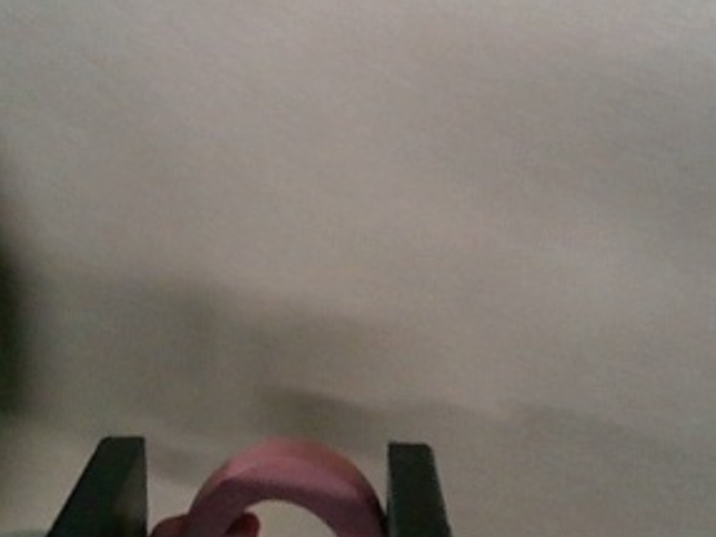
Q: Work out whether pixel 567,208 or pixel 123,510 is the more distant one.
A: pixel 567,208
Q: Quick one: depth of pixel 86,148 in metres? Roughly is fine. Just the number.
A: 0.18
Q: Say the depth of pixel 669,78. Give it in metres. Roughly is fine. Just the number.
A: 0.17
